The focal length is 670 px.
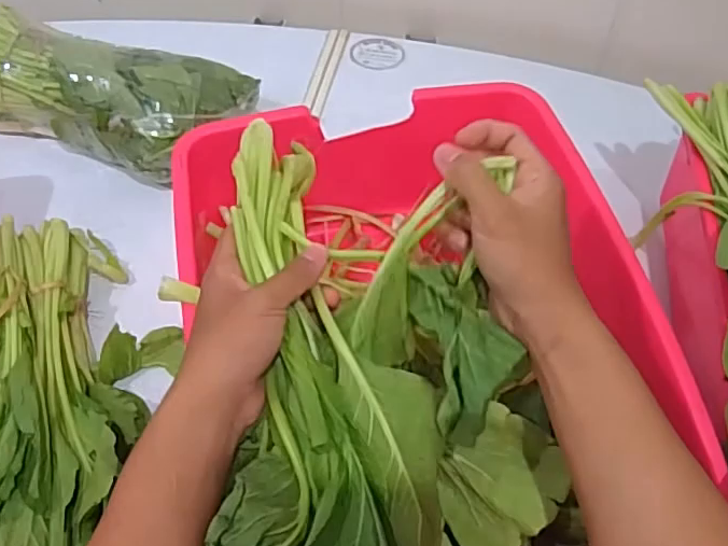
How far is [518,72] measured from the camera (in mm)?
911

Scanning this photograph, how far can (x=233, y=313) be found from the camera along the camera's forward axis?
1.311 ft

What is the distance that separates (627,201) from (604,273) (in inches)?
10.72

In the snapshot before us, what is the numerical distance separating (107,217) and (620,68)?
770mm

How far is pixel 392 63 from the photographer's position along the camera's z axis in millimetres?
883

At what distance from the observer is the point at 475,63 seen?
0.91 metres

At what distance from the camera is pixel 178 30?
3.104 feet

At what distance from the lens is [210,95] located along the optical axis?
685mm

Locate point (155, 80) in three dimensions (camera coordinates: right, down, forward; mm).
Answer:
(-217, -210, 665)

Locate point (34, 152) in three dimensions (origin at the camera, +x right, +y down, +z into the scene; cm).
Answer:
(-42.0, -16.5, 77.5)

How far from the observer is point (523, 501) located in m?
0.45

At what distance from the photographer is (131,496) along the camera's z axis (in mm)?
330

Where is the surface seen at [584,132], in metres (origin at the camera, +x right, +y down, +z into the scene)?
(0.289, -0.188, 0.827)

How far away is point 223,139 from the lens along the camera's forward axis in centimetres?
56.8

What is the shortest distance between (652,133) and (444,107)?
41.4cm
